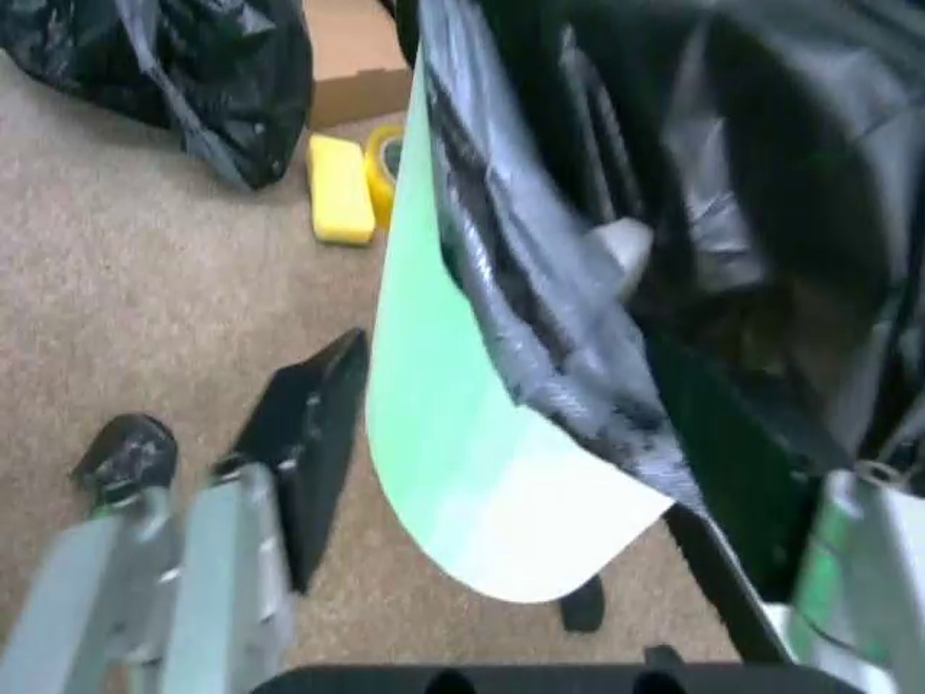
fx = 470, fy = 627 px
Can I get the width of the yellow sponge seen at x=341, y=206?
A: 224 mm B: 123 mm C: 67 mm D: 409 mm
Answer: C: 67 mm
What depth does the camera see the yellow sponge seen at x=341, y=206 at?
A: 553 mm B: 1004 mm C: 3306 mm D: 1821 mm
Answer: A: 553 mm
